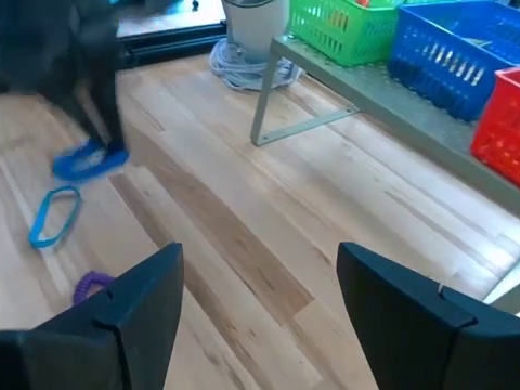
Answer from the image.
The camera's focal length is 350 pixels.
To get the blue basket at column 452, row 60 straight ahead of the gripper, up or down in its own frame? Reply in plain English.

For pointing at the blue basket at column 452, row 60, the required vertical shift in the gripper's frame is up.

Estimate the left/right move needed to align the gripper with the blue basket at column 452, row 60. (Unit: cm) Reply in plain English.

I need to move sideways to line up with the blue basket at column 452, row 60, and the move is 16.2 cm to the right.

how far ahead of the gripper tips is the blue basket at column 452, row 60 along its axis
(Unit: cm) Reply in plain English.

The blue basket at column 452, row 60 lies ahead of the gripper tips, along the gripper axis, by 20.1 cm.

